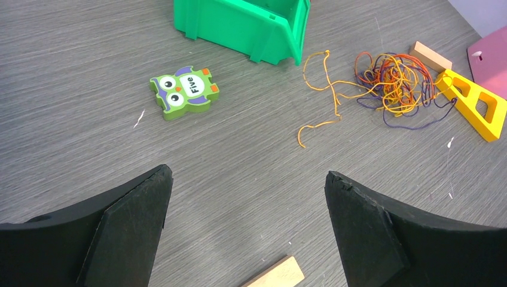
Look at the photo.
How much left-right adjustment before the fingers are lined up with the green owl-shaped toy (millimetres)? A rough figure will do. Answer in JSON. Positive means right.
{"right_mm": -74}
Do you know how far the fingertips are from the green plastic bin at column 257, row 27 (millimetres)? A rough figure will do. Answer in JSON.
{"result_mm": 219}
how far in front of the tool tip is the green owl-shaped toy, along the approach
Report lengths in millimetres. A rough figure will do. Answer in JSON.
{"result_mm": 153}
